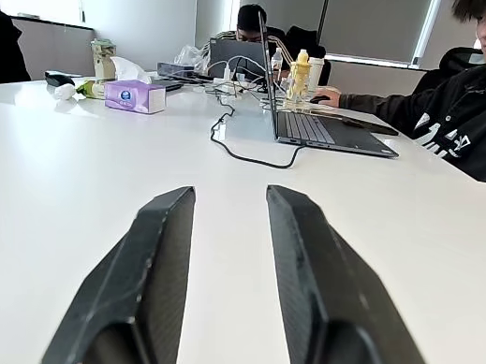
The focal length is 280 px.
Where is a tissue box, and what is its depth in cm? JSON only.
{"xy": [135, 98], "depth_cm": 72.8}
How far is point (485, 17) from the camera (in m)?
0.721
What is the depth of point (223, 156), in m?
0.510
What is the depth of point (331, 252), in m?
0.063
